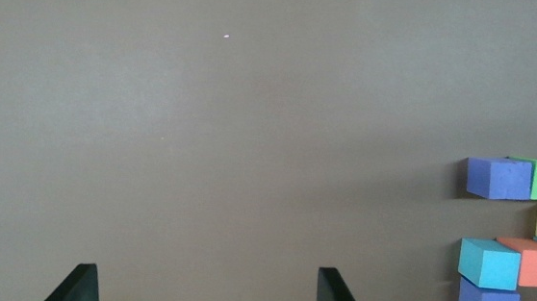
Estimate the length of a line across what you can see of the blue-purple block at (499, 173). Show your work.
Real span ≈ 6.4 cm
Edges: (498, 198), (500, 157)
Span in pixels = sqrt((500 - 498)^2 + (198 - 157)^2) = 41 px
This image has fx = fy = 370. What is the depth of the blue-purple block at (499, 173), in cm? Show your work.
Depth = focal length * real span / span in pixels = 370 * 6.4 / 41 = 57.8 cm
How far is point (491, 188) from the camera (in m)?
0.574
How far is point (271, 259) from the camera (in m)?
0.653
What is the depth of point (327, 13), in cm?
61.5
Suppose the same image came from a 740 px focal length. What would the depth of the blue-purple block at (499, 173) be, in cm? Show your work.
Depth = focal length * real span / span in pixels = 740 * 6.4 / 41 = 115.5 cm
